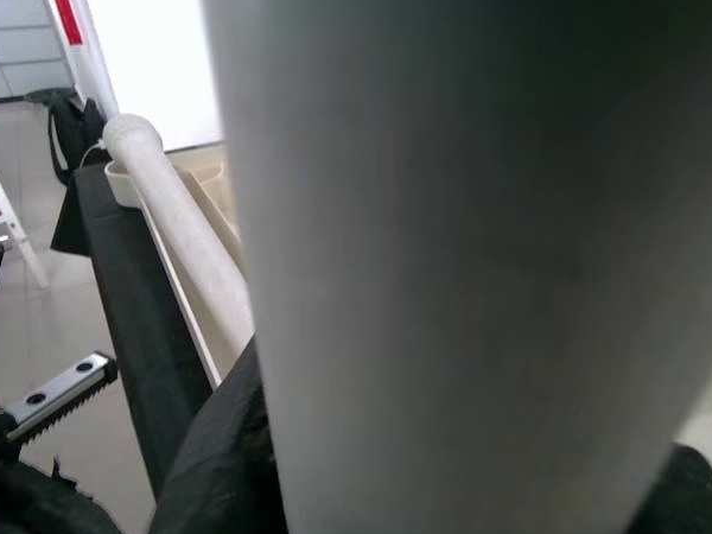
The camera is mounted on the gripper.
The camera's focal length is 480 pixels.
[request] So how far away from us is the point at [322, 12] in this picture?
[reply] ~4.1 centimetres.
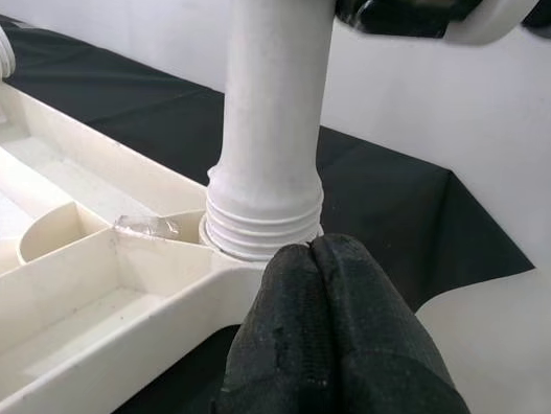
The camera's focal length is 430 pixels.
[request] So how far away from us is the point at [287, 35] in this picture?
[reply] ~13.9 centimetres.
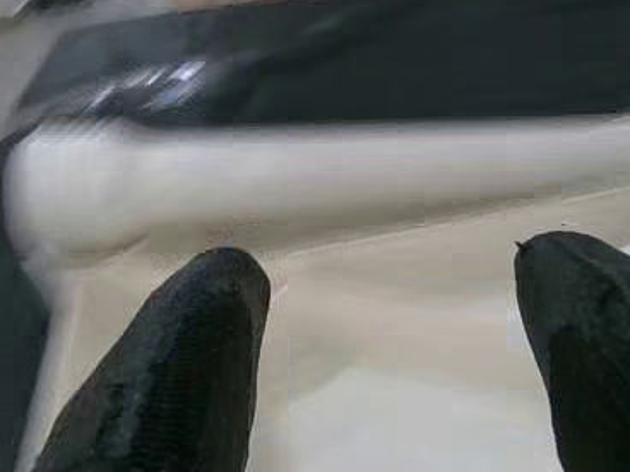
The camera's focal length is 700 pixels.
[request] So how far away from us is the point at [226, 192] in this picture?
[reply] ~27.0 centimetres.
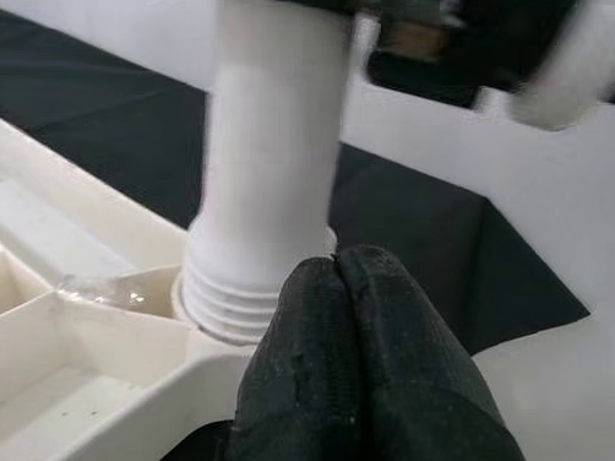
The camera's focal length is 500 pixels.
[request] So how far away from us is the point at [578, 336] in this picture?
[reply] ~35.6 centimetres.
